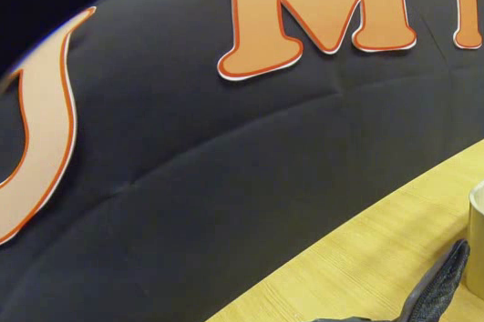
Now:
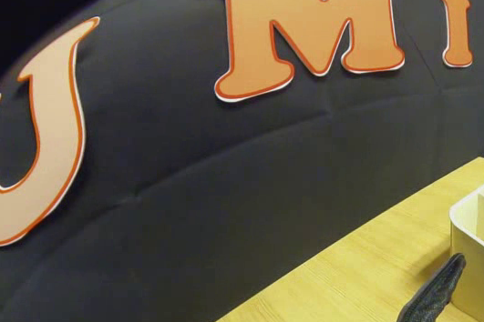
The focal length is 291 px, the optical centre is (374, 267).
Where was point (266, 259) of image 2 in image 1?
[272, 244]
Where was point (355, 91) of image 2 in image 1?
[364, 70]
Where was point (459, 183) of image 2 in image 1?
[468, 163]
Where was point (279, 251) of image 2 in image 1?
[286, 235]
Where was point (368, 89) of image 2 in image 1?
[379, 68]
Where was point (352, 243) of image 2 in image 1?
[360, 225]
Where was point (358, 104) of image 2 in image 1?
[368, 83]
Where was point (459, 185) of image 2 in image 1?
[468, 165]
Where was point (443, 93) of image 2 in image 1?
[453, 73]
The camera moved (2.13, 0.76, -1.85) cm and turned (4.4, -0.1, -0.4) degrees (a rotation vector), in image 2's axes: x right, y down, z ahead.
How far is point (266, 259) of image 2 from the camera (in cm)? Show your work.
In image 1: (272, 244)
Lens distortion: too large to triangulate
Estimated depth ≈ 52.9 cm
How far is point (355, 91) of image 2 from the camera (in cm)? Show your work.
In image 1: (364, 70)
Lens distortion: too large to triangulate
Estimated depth ≈ 42.8 cm
